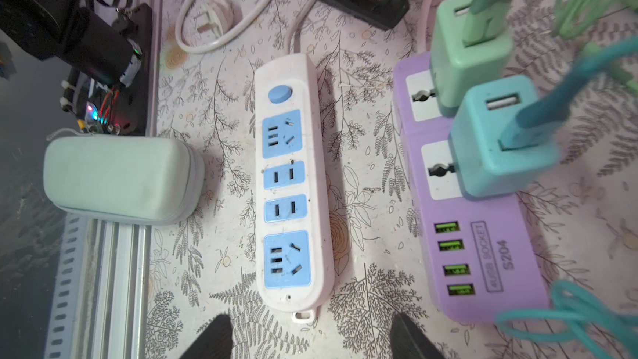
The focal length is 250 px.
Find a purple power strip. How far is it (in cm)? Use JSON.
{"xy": [485, 279], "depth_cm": 12.8}
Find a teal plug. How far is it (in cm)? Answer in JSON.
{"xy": [494, 171], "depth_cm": 9.9}
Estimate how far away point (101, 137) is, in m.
0.245
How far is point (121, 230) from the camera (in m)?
0.267
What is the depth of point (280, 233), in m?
0.175
